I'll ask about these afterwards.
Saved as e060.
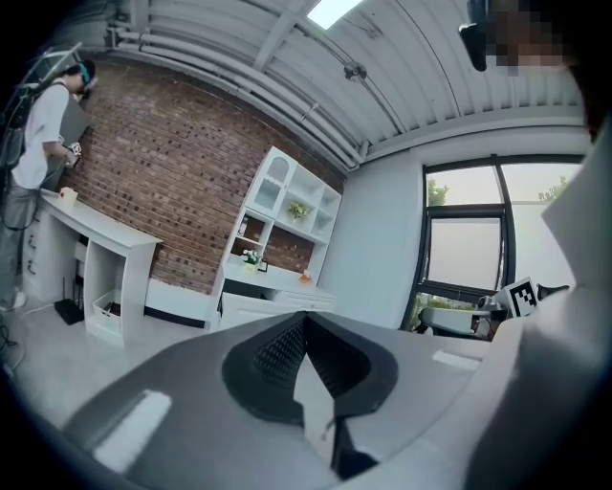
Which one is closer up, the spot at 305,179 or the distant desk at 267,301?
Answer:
distant desk at 267,301
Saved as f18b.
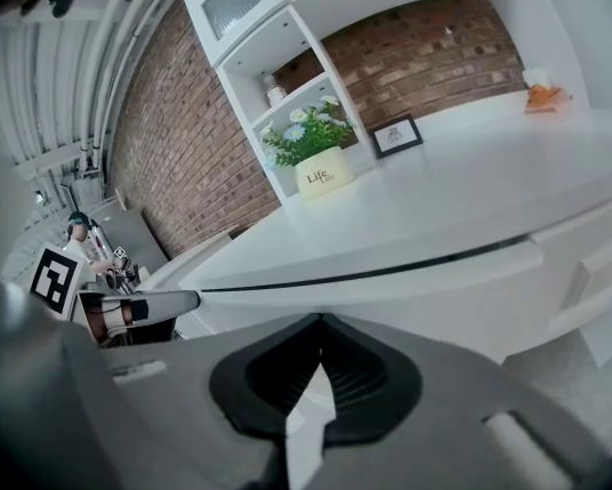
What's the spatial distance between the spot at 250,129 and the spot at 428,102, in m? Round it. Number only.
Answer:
0.6
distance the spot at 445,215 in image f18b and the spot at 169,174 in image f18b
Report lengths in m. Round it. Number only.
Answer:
1.7
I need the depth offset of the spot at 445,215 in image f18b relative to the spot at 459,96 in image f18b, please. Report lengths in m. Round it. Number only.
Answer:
-0.3
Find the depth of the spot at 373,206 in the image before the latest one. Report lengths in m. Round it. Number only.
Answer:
1.8
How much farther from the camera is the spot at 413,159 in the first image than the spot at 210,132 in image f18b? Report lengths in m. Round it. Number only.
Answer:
0.6
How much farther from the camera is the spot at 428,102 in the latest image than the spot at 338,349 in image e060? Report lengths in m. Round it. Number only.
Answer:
0.3
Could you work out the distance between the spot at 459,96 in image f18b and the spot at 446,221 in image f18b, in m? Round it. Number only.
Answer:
0.8
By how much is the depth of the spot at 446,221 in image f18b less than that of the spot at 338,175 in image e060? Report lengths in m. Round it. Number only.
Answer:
2.1
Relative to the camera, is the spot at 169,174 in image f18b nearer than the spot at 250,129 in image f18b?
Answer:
nope
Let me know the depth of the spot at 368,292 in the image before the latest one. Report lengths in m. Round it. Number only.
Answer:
1.4
